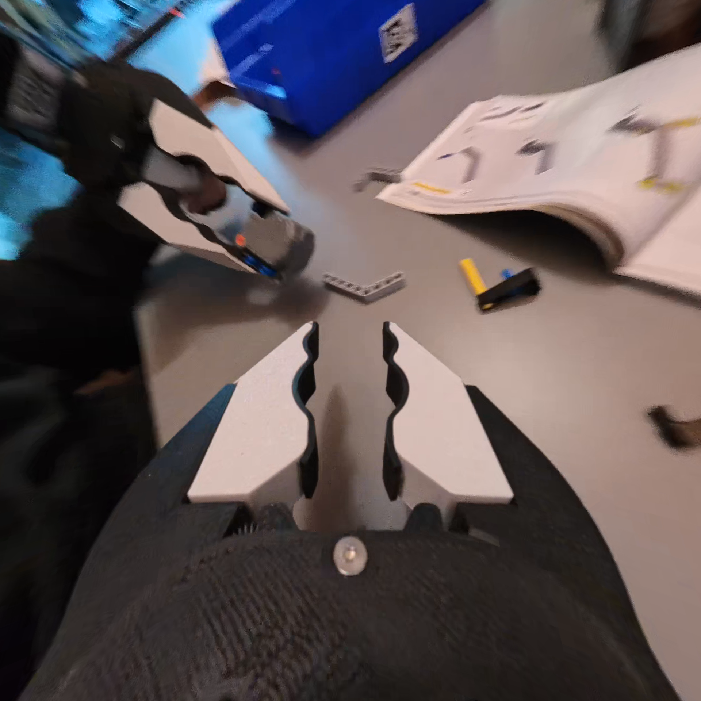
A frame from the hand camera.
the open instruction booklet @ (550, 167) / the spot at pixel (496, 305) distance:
3.3in
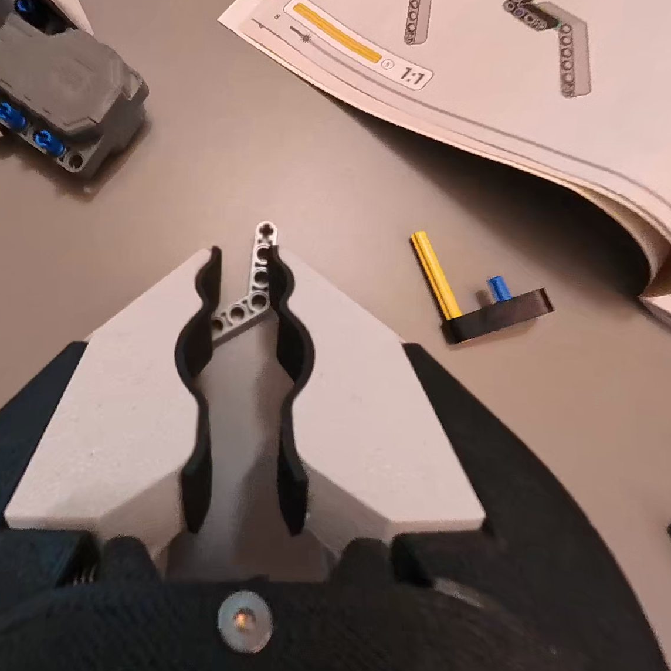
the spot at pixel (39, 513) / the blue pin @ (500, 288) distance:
5.7in
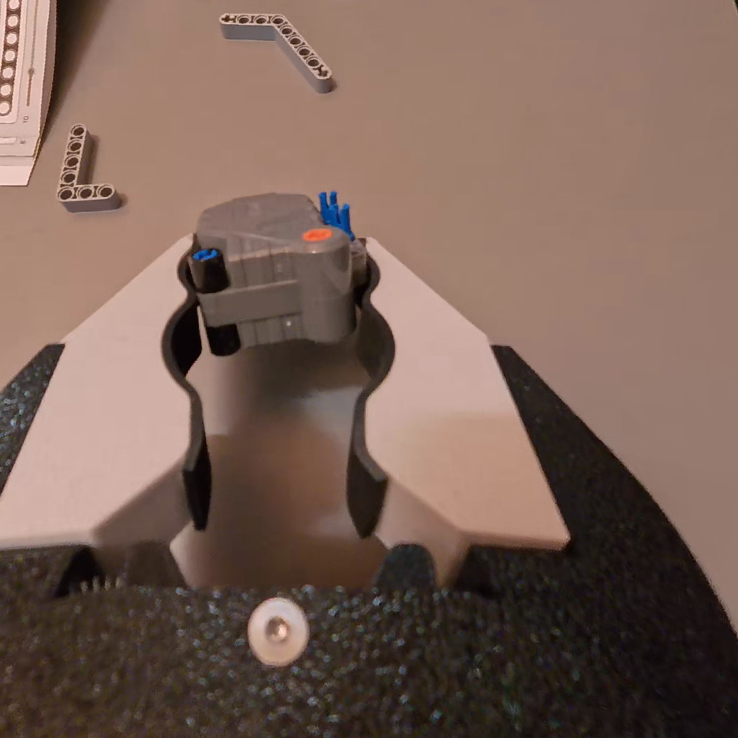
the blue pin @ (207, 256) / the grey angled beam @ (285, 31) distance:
6.4in
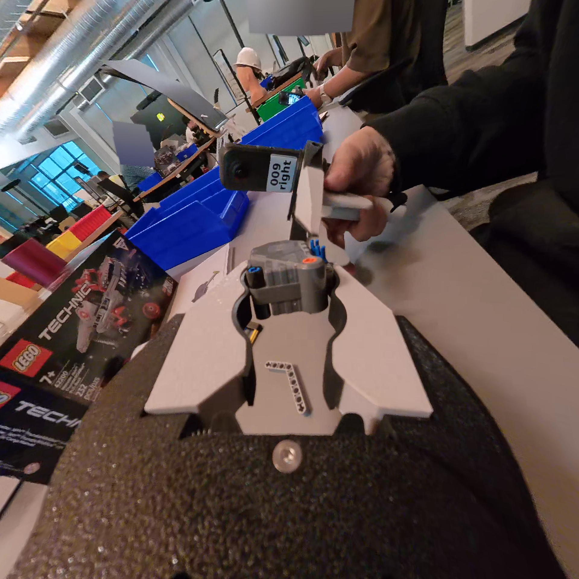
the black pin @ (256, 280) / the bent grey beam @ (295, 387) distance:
5.1in
